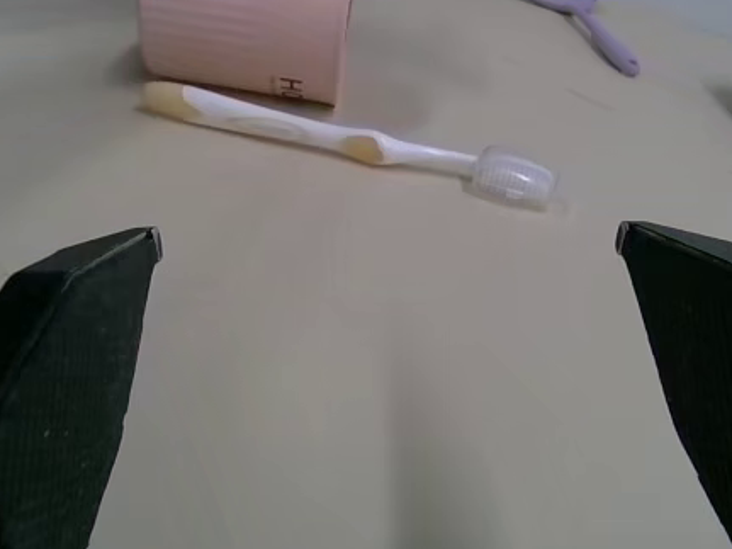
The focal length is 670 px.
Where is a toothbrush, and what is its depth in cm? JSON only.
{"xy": [500, 175], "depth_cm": 28.5}
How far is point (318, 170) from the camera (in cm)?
28.4
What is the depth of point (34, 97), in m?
0.300
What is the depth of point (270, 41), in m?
0.305
